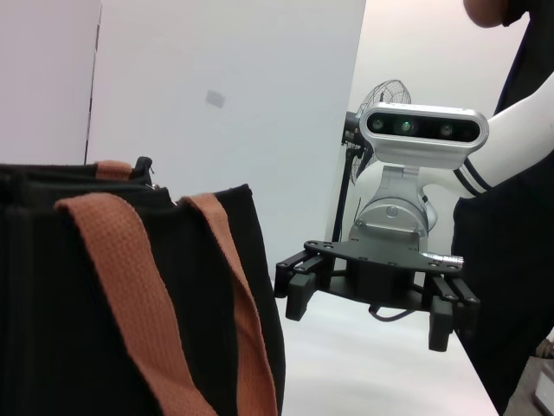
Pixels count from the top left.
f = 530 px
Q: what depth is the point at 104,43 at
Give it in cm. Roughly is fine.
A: 85 cm.
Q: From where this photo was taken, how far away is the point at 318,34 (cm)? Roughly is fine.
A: 79 cm.
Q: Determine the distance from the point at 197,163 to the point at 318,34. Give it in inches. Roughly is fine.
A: 11 in.
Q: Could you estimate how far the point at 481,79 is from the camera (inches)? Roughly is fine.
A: 101 in.
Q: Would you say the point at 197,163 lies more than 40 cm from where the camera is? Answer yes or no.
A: Yes.
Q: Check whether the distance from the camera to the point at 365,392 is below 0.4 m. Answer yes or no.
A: No.
